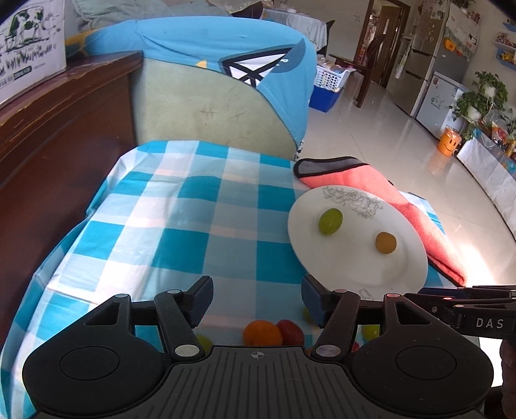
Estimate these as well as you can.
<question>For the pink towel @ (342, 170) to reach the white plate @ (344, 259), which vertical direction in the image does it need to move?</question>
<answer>down</answer>
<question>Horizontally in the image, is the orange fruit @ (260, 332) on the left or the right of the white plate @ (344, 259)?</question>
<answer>left</answer>
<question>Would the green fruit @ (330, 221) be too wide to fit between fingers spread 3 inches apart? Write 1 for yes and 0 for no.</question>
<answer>0</answer>
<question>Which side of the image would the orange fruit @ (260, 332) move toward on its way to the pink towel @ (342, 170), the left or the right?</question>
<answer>right</answer>
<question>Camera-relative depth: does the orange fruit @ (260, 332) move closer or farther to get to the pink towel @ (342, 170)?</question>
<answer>farther</answer>
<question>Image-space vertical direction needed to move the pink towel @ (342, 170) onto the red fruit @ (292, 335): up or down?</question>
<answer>down</answer>
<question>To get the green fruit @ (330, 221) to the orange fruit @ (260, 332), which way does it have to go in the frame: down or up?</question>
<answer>down</answer>
